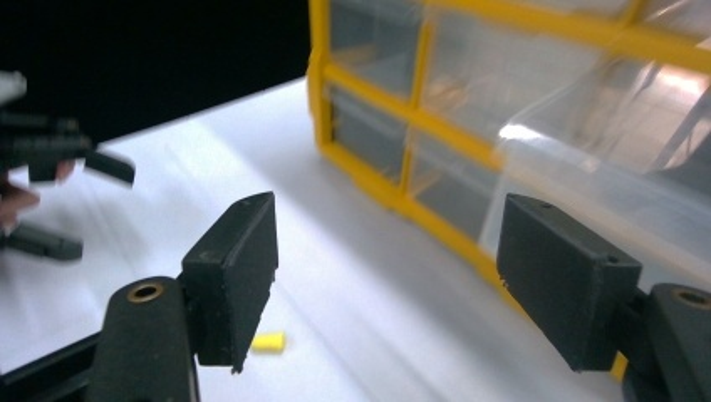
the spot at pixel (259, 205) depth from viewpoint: 9 cm
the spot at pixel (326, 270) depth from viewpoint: 33 cm
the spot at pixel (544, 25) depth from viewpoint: 20 cm
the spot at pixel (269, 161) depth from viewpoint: 45 cm
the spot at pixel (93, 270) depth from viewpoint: 33 cm
